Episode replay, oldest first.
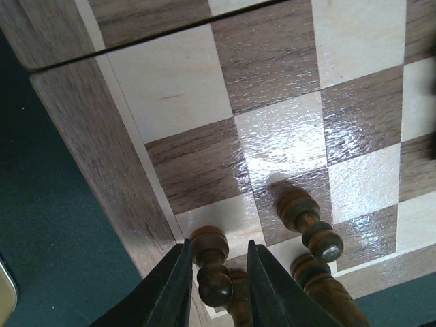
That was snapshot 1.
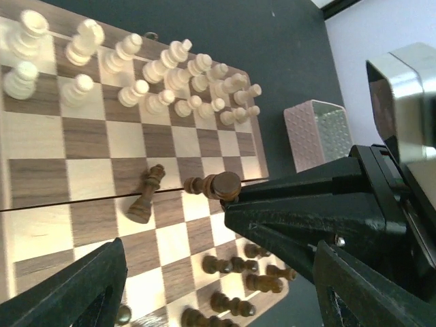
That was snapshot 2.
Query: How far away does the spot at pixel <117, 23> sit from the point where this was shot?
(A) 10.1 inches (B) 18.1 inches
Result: (A)
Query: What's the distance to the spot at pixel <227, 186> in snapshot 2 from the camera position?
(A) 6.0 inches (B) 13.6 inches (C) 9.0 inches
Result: (A)
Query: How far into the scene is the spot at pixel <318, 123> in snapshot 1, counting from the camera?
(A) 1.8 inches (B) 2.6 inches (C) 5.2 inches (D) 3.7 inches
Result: (D)
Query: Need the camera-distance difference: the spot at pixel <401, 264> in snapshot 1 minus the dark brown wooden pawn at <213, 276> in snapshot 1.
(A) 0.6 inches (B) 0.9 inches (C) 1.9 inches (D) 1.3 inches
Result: (C)
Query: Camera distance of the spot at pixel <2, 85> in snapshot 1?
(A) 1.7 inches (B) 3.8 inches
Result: (B)
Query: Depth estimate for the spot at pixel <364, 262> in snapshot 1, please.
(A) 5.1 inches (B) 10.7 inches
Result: (A)
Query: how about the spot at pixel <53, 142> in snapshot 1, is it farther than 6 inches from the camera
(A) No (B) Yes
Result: (A)
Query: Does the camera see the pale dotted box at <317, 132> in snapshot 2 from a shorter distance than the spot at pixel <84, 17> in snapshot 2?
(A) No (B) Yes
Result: (A)
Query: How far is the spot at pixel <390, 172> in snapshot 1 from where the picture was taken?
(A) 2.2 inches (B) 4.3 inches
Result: (B)
